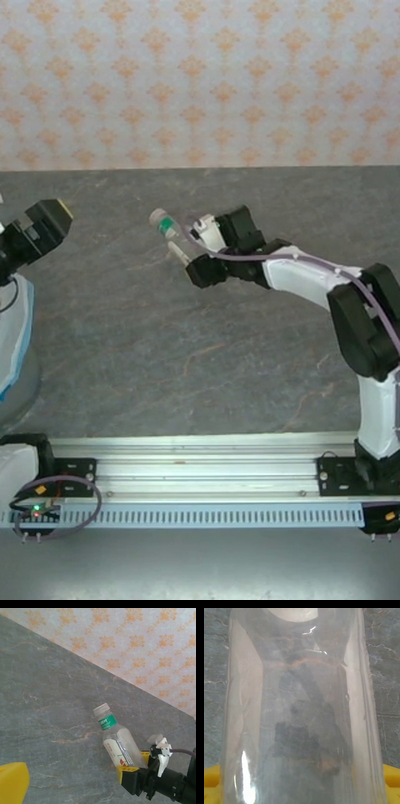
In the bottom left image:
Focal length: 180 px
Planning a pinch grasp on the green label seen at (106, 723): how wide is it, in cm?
3 cm

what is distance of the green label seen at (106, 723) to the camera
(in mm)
427 mm

